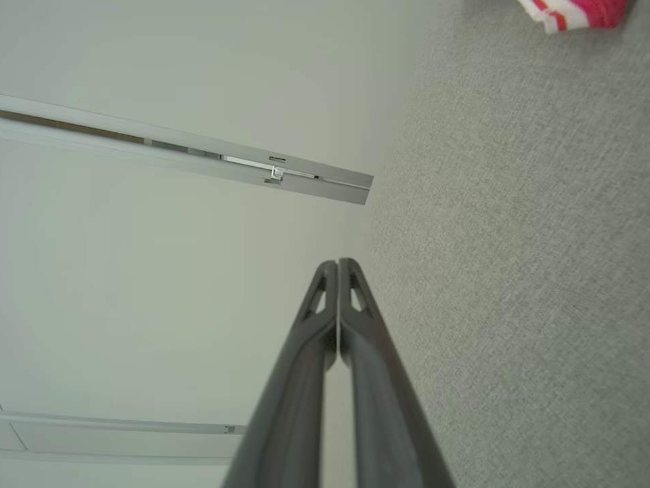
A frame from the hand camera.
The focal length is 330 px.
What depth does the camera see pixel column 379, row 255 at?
approximately 351 mm
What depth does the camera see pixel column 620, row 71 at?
approximately 141 mm
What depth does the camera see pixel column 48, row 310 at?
approximately 821 mm
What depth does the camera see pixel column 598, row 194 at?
approximately 144 mm
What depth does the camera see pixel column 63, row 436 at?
approximately 1060 mm
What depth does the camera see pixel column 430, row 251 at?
approximately 257 mm
